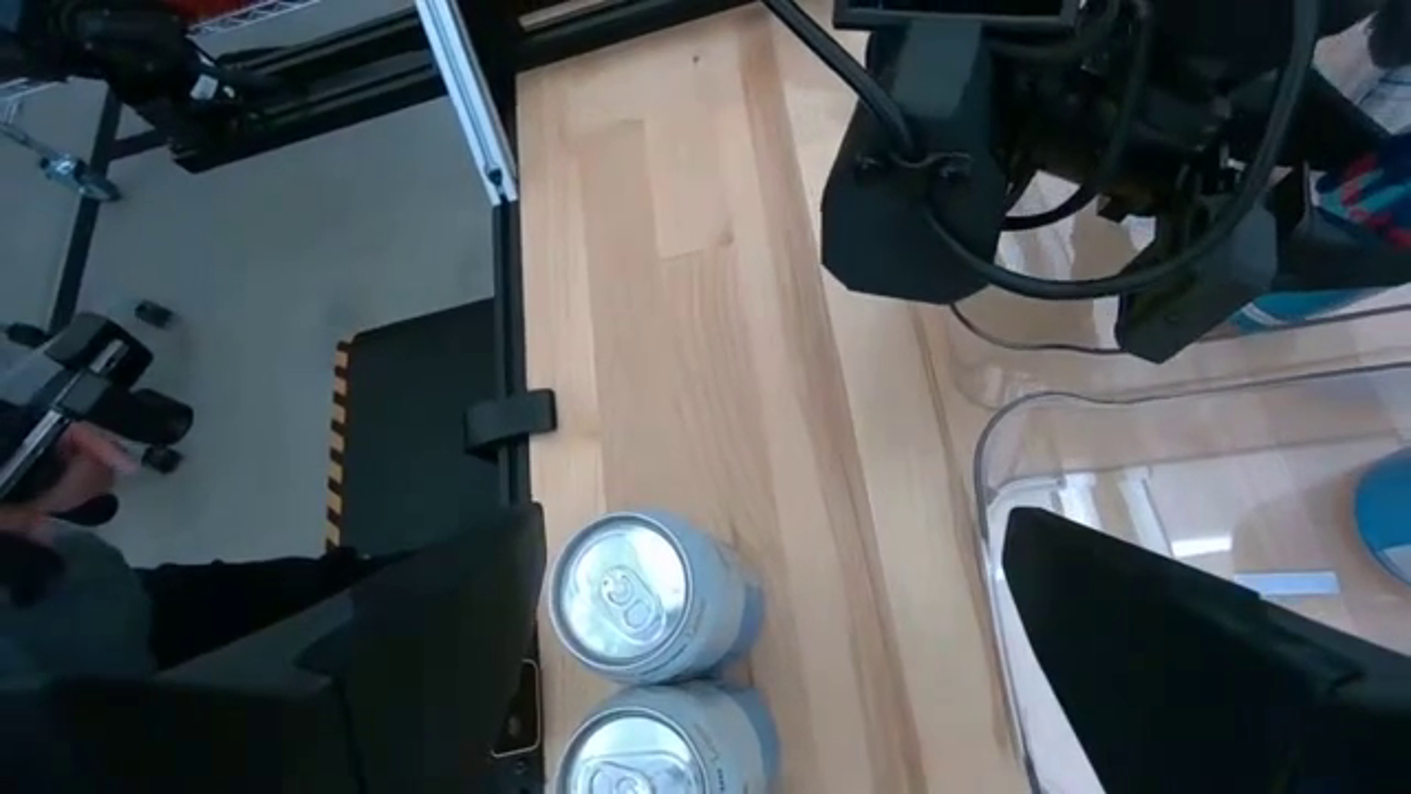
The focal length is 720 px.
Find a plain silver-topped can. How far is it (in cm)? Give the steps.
Pixel: (658, 596)
Endpoints: (607, 676), (700, 531)
Span in pixels = √((700 − 607)² + (676 − 531)²) = 172 px
Real span ≈ 6.0 cm
Depth = focal length × real span ÷ span in pixels = 720 × 6.0 ÷ 172 = 25.1 cm
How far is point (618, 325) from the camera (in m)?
0.429
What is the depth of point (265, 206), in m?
1.803
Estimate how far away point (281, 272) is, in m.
1.716
